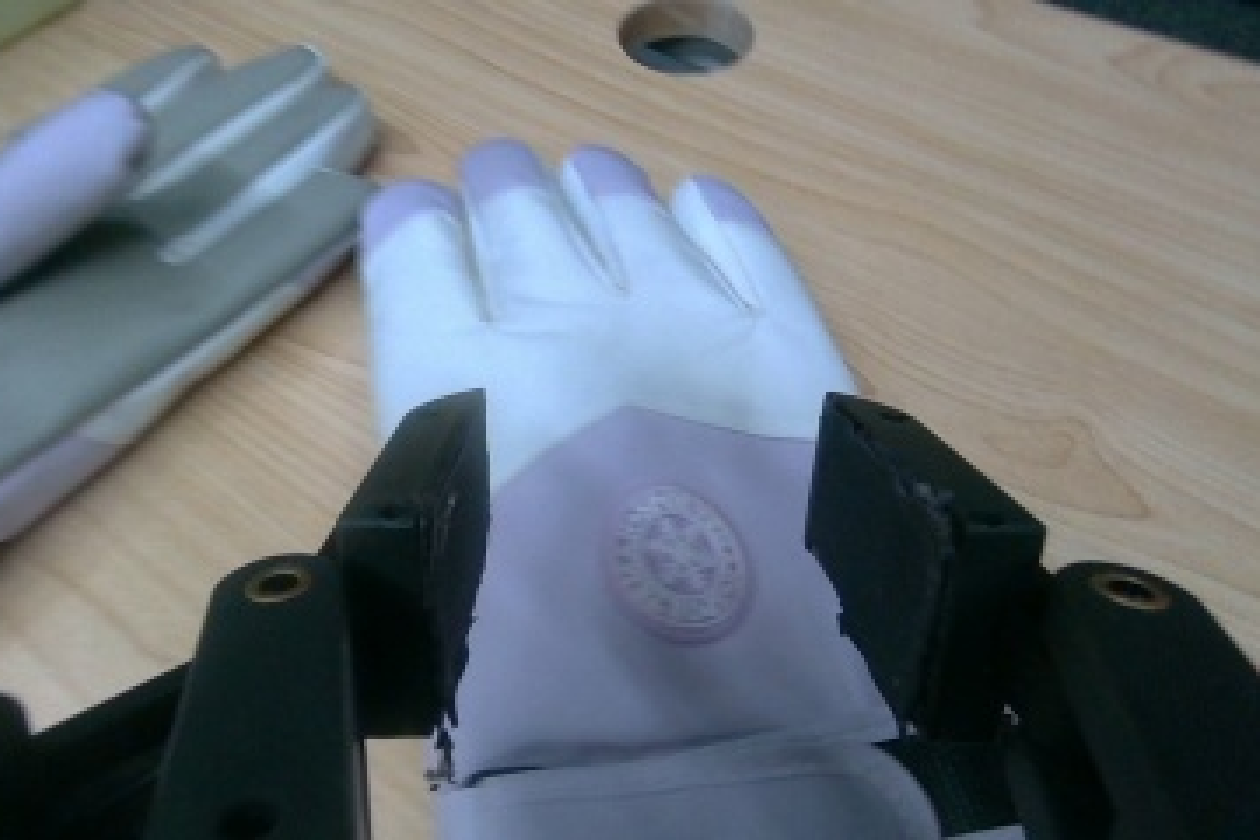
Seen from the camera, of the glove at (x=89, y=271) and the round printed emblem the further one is the glove.
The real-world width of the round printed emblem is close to 25 mm.
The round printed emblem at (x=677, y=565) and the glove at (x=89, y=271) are 167 mm apart.
